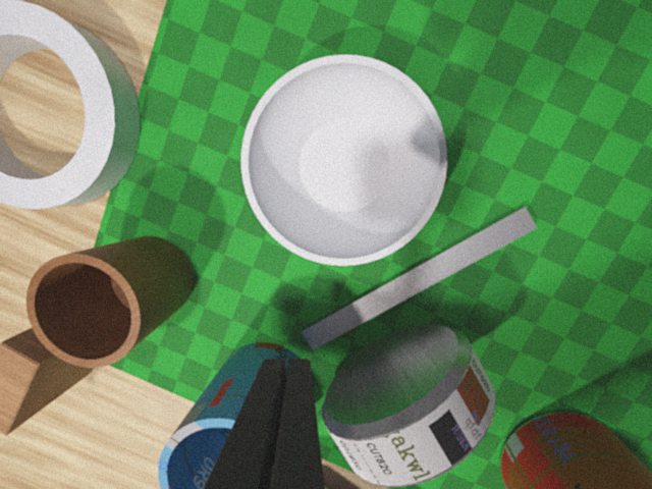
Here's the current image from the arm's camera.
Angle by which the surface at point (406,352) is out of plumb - 0 deg
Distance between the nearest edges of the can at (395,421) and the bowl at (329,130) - 2.0 inches
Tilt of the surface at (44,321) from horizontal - 88 deg
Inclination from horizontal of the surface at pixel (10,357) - 1 deg
